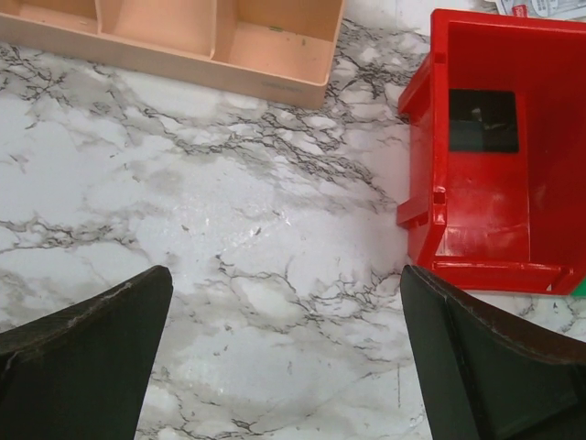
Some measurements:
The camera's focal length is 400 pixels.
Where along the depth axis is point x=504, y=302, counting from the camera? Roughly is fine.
30 cm.
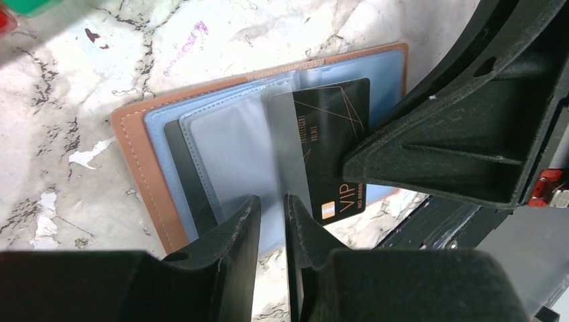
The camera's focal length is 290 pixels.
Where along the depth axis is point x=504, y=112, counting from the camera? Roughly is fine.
13 cm.
